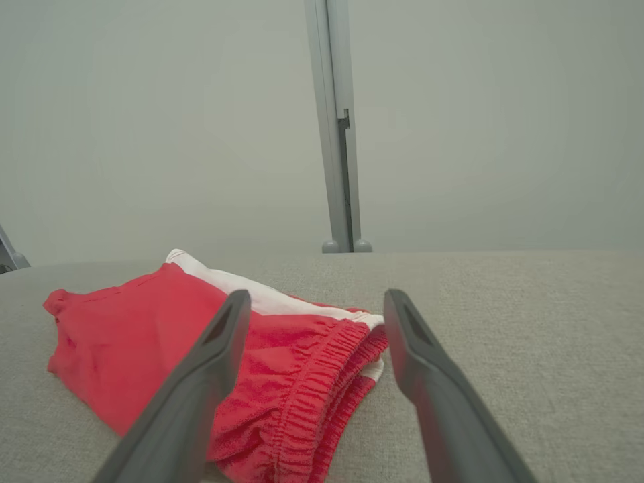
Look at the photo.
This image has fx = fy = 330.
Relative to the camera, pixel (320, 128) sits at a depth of 642mm.
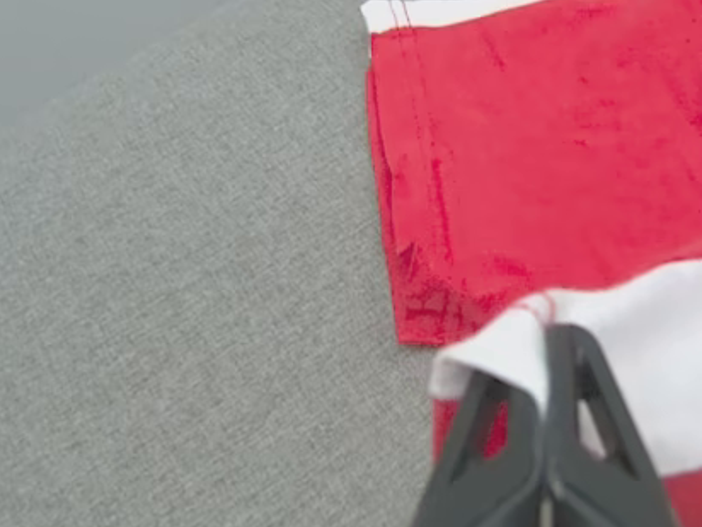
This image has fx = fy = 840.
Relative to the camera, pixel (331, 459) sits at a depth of 245mm.
